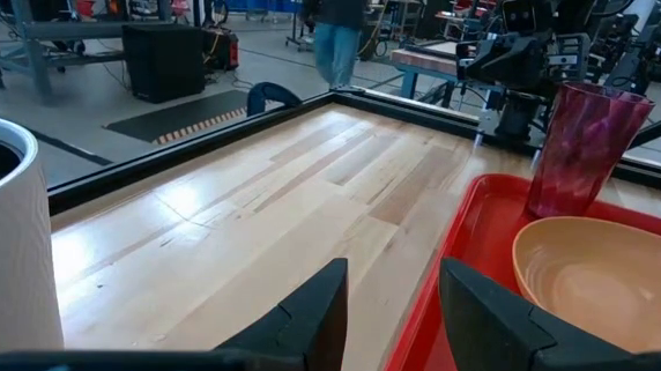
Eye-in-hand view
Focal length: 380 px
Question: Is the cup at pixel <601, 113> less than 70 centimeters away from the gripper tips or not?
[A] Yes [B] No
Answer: A

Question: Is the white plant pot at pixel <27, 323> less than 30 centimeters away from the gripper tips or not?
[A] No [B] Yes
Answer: B

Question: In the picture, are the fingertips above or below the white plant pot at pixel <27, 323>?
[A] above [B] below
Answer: A

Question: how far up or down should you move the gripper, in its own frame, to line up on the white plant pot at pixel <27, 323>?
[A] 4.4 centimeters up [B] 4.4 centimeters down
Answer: B

